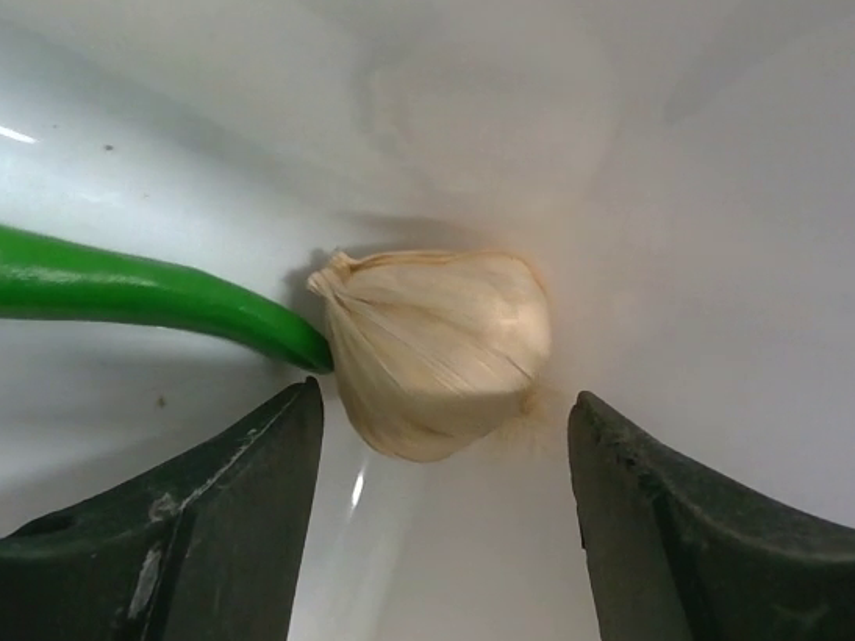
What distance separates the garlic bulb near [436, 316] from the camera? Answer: It's roughly 13.0 cm from the lens.
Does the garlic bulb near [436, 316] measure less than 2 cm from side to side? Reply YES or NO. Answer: NO
